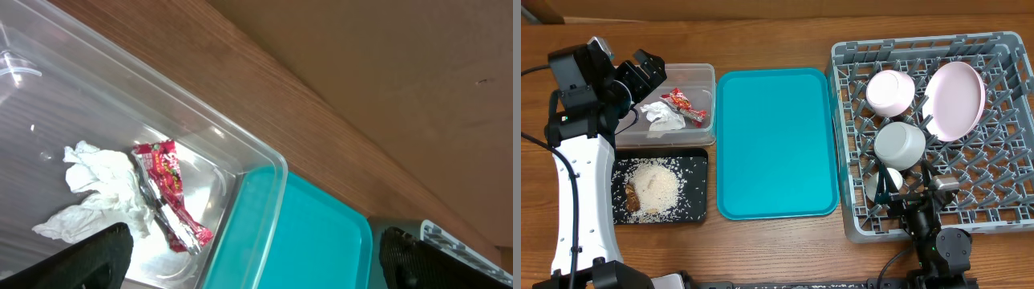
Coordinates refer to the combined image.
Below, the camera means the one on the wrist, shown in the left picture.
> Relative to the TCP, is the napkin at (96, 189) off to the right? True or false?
false
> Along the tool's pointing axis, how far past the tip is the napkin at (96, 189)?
roughly 14.7 centimetres
